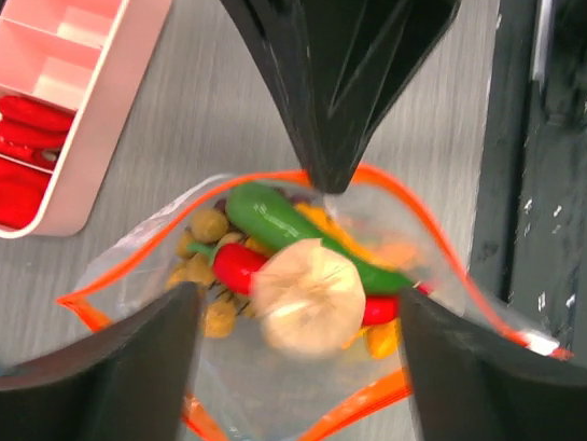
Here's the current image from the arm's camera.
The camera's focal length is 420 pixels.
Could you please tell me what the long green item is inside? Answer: The long green item is inside a clear plastic bag with an orange rim.
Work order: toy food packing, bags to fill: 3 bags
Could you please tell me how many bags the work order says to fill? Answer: 3 bags
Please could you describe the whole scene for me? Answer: An open clear bag holds a mix of colourful items that look like toy food, including a long green one, red ones, small brown balls and a pale round one. A pale pinkish divided tray with red items sits at the upper left on a grey surface. A dark pointed object reaches in from the top, and blurry dark shapes fill the lower corners.
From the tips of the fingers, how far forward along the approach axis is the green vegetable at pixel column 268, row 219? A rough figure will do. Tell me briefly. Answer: Approximately 6 cm.
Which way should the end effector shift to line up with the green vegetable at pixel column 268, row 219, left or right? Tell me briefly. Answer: left
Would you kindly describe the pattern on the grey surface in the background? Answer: The grey surface has a faint, streaky pattern that looks like wood grain.
